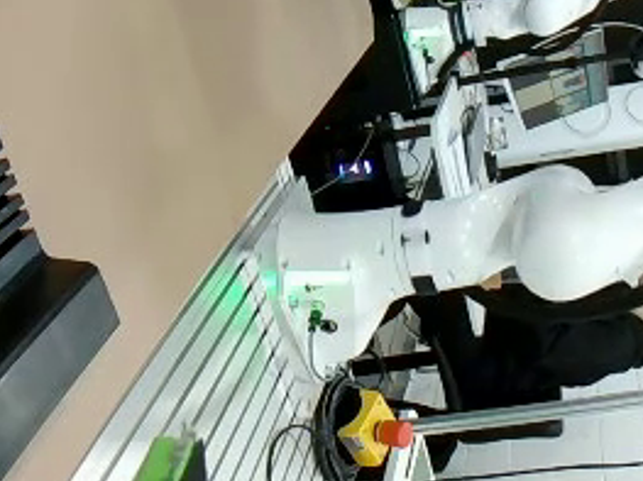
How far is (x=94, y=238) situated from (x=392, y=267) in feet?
2.095

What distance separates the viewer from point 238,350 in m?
0.930

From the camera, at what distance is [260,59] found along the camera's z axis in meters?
0.717

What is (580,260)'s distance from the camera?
949mm

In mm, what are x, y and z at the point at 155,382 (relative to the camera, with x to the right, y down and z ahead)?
(-149, 125, 775)

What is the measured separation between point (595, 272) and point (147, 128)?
0.607 metres

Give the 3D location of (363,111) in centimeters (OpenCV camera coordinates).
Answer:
(10.0, -32.1, 218.8)

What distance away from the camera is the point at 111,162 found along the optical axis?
471 mm

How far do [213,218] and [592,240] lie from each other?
513 millimetres

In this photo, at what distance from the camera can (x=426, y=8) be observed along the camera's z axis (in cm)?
209.9

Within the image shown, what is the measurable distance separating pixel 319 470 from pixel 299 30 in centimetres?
54.4

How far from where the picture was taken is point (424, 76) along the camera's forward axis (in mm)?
2164

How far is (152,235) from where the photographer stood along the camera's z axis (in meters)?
0.503

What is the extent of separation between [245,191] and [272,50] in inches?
6.32

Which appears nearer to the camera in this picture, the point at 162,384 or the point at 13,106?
the point at 13,106

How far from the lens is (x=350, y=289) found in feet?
3.441

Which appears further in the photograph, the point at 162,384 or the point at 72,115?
the point at 162,384

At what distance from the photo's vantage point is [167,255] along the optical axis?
0.520 metres

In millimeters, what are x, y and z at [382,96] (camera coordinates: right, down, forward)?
(145, -350, 2130)

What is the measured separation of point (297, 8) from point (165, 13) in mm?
296
